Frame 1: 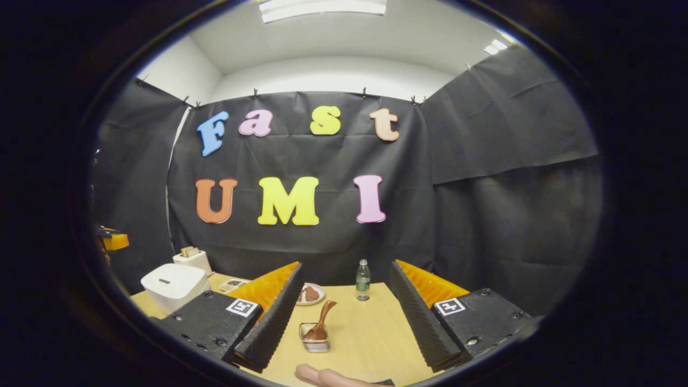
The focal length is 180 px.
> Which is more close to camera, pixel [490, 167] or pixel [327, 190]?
Pixel [490, 167].
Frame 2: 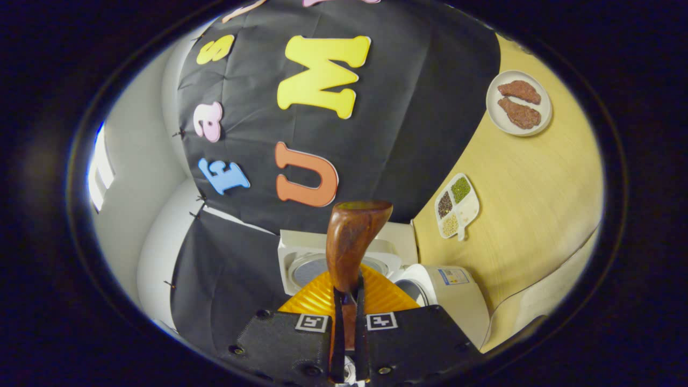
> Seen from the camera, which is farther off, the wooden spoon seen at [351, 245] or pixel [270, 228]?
Pixel [270, 228].
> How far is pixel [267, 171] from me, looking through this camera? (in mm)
~682 mm.
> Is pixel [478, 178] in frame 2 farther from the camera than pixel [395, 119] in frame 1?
No.
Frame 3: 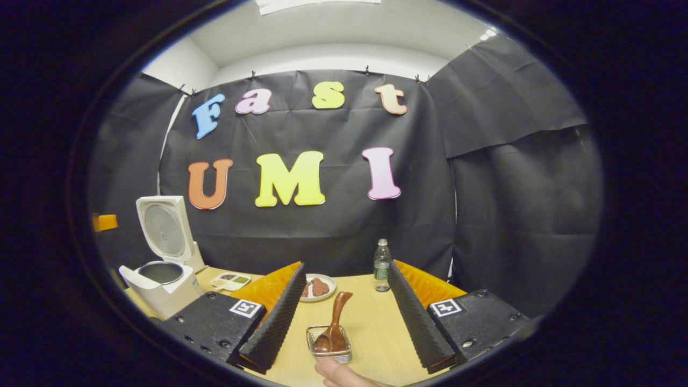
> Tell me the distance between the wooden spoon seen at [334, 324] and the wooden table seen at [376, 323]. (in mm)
~178 mm.
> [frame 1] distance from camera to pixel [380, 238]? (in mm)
~954 mm.
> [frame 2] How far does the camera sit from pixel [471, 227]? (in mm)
~335 mm.
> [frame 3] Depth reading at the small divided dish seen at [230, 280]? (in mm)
~517 mm.
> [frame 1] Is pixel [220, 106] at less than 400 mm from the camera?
No.
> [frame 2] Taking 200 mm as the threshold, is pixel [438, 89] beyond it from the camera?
Yes.
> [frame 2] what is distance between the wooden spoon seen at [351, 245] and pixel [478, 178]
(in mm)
~437 mm.
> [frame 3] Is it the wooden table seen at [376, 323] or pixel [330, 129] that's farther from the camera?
Pixel [330, 129].
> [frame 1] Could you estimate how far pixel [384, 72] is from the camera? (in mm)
~1142 mm.
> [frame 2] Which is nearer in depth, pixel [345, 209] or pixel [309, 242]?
Pixel [345, 209].
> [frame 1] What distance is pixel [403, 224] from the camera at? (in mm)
~969 mm.
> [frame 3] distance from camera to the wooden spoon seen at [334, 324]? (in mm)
~245 mm.
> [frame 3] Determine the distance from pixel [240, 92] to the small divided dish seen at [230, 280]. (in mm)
~1175 mm.
